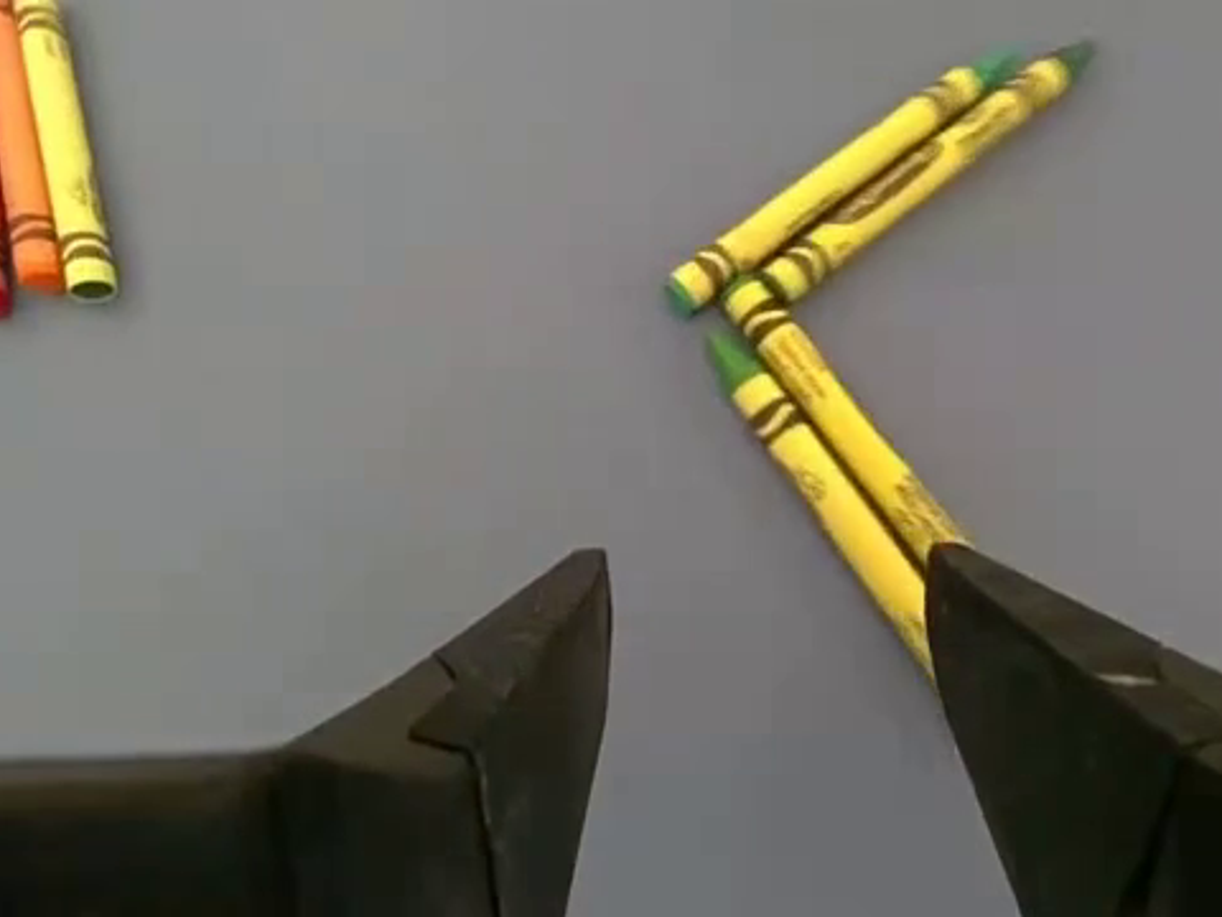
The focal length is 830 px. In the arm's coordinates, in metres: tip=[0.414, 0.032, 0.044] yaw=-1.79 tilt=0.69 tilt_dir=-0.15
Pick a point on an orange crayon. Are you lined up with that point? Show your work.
Orange crayon: at (36, 258)
Spot straight below the gripper: (761, 635)
Offset right in the image ≈ -0.145 m
Offset up in the image ≈ 0.072 m
Image right, in the arm's axes = (cos(yaw), sin(yaw)) = (cos(-1.79), sin(-1.79)) = (-0.217, -0.976)
Image up, in the arm's axes = (-sin(yaw), cos(yaw)) = (0.976, -0.217)
Move = offset right × image right + offset up × image up = -0.145 × (-0.217, -0.976) + 0.072 × (0.976, -0.217) = (0.102, 0.126) m
Target = tip + move = (0.414, 0.032) + (0.102, 0.126) = (0.516, 0.158) m
Distance to move = √(0.102² + 0.126²) = 0.162 m
Lined up (within 0.02 m)? 0.162 ≥ 0.02, so no
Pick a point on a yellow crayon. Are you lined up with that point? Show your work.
Yellow crayon: at (54, 87)
Spot straight below the gripper: (761, 635)
Offset right in the image ≈ -0.149 m
Offset up in the image ≈ 0.113 m
Image right, in the arm's axes = (cos(yaw), sin(yaw)) = (cos(-1.79), sin(-1.79)) = (-0.217, -0.976)
Image up, in the arm's axes = (-sin(yaw), cos(yaw)) = (0.976, -0.217)
Move = offset right × image right + offset up × image up = -0.149 × (-0.217, -0.976) + 0.113 × (0.976, -0.217) = (0.143, 0.121) m
Target = tip + move = (0.414, 0.032) + (0.143, 0.121) = (0.557, 0.153) m
Distance to move = √(0.143² + 0.121²) = 0.187 m
Lined up (within 0.02 m)? 0.187 ≥ 0.02, so no
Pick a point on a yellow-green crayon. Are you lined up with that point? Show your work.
Yellow-green crayon: at (795, 207)
Spot straight below the gripper: (761, 635)
Offset right in the image ≈ 0.008 m
Offset up in the image ≈ 0.082 m
Image right, in the arm's axes = (cos(yaw), sin(yaw)) = (cos(-1.79), sin(-1.79)) = (-0.217, -0.976)
Image up, in the arm's axes = (-sin(yaw), cos(yaw)) = (0.976, -0.217)
Move = offset right × image right + offset up × image up = 0.008 × (-0.217, -0.976) + 0.082 × (0.976, -0.217) = (0.078, -0.026) m
Target = tip + move = (0.414, 0.032) + (0.078, -0.026) = (0.492, 0.006) m
Distance to move = √(0.078² + (-0.026)²) = 0.082 m
Lined up (within 0.02 m)? 0.082 ≥ 0.02, so no
